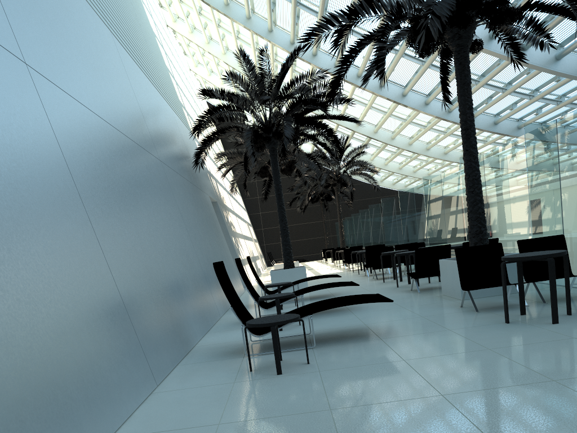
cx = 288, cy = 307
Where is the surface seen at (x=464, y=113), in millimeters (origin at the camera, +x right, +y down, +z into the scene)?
(2936, -3249, 8192)

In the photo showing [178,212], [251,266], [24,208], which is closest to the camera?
[24,208]

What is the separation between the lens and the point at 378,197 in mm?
38202

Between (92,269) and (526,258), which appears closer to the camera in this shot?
(92,269)

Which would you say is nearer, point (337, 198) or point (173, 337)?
point (173, 337)

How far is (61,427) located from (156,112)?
9.93m

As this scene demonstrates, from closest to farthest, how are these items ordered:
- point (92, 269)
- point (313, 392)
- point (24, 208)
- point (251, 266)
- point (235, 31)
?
point (24, 208) < point (313, 392) < point (92, 269) < point (251, 266) < point (235, 31)

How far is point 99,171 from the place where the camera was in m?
5.57

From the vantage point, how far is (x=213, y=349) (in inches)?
258

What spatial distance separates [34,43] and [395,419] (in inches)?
199

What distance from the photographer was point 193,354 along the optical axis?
6.38m

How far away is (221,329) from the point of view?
831 centimetres

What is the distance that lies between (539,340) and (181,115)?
1466 cm

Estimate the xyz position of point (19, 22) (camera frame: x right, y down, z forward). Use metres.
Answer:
(-2.62, -2.77, 4.78)

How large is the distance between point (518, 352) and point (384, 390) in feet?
4.85

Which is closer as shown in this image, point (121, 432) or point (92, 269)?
point (121, 432)

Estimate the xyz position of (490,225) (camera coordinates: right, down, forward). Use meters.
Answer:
(4.37, -1.78, 10.62)

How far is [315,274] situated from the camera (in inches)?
810

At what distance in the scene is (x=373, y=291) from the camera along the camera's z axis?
11.1 metres

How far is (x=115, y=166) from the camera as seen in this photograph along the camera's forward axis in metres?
6.31

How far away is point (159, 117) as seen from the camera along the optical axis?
1136 cm

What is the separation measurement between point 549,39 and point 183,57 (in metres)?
24.3

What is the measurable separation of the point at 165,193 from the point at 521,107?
14.3 metres
